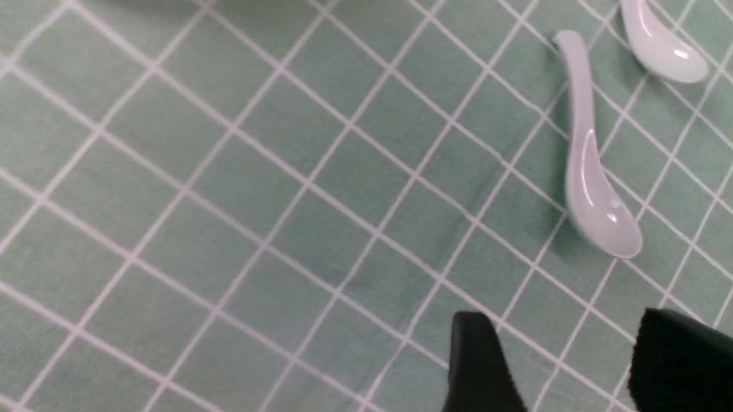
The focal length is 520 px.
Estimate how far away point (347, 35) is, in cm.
28.9
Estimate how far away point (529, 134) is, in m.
0.32
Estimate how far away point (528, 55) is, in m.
0.32
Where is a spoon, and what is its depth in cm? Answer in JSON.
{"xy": [668, 56], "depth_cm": 33.1}
